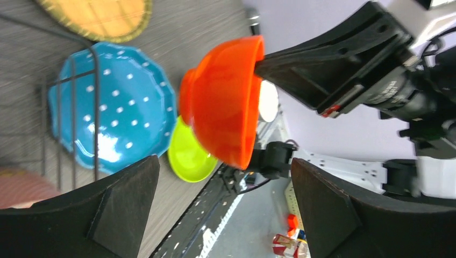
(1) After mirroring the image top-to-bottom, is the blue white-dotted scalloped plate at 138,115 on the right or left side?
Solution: Left.
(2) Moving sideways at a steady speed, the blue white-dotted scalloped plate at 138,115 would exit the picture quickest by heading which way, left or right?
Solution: Left.
